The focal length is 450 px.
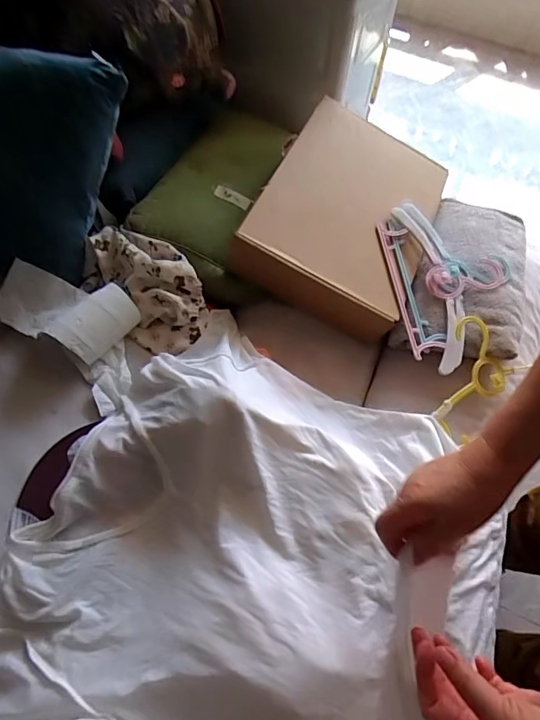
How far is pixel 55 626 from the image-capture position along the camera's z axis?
478 mm

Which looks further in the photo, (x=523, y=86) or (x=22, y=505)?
(x=523, y=86)

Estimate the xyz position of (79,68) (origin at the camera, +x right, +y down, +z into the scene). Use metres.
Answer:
(-0.252, -0.387, 0.613)

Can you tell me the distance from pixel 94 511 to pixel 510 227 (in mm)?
758

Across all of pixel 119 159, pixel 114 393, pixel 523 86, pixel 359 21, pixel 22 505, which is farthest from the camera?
pixel 523 86

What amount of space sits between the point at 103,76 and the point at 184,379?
0.42 m

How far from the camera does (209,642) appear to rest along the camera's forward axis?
43.8 cm

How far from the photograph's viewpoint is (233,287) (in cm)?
69.1

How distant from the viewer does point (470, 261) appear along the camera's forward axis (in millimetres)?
678

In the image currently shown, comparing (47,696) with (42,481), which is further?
(42,481)

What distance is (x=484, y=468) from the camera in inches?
13.84

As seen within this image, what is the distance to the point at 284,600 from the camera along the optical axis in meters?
0.45

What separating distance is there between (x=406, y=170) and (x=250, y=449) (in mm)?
547

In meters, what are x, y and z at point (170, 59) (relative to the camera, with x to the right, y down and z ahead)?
(-0.155, -0.471, 0.721)

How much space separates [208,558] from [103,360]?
306 mm

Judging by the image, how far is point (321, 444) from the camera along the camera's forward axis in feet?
1.80

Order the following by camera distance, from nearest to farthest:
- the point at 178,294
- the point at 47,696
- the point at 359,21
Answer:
the point at 47,696 < the point at 178,294 < the point at 359,21

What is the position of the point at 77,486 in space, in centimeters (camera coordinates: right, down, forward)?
(-21.5, 14.3, 50.7)

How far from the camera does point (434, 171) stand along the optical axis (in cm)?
76.5

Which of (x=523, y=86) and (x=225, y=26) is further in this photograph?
(x=523, y=86)

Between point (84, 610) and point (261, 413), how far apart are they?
0.28 meters

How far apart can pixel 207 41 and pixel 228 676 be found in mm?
920

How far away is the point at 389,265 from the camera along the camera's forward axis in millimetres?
665
